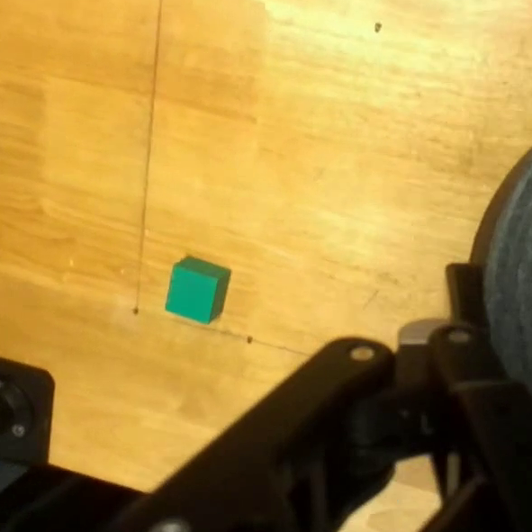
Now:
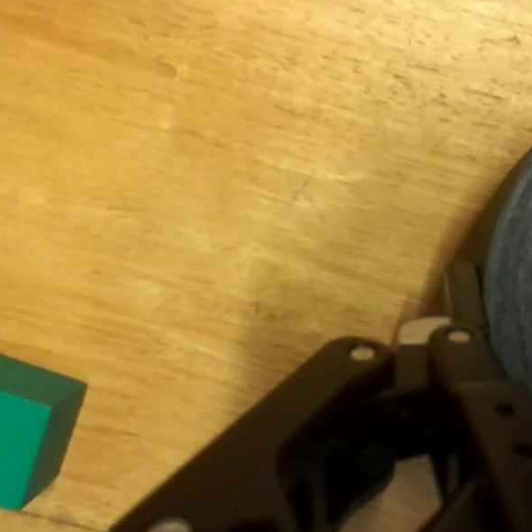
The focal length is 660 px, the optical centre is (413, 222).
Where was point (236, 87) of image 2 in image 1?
[285, 127]
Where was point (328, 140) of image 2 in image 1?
[330, 150]
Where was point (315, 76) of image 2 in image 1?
[322, 119]
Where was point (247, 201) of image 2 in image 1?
[295, 181]
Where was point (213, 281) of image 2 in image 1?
[283, 220]
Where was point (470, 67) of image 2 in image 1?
[397, 110]
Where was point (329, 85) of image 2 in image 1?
[329, 123]
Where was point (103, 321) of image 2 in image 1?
[235, 240]
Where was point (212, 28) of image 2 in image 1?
[272, 99]
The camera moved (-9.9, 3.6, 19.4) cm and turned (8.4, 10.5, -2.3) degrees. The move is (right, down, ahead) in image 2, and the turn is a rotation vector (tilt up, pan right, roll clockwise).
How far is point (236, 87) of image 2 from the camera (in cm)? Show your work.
Match in image 1: (285, 127)
Lens distortion: small
Without the rotation = (285, 127) rotated by (-8.4, -10.5, 2.3) degrees = (158, 214)
Shift in y = 214 − 87 = 127 px
Pixels from centre = 214 − 222 = -8 px
Depth = (focal length × move down − pixels from centre × move ahead) / shift = (660 × 3.6 − (-8) × 19.4) / 127 = (2376 − (-155.2)) / 127 = 2531.2 / 127 = 19.9 cm
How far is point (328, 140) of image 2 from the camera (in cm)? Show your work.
Match in image 1: (330, 150)
Lens distortion: small
Without the rotation = (330, 150) rotated by (-8.4, -10.5, 2.3) degrees = (205, 240)
Shift in x = 205 − 328 = -123 px
Pixels from centre = 205 − 413 = -208 px
Depth = (focal length × move right − pixels from centre × move ahead) / shift = (660 × (-9.9) − (-208) × 19.4) / (-123) = (-6534 − (-4035.2)) / (-123) = -2498.8 / (-123) = 20.3 cm
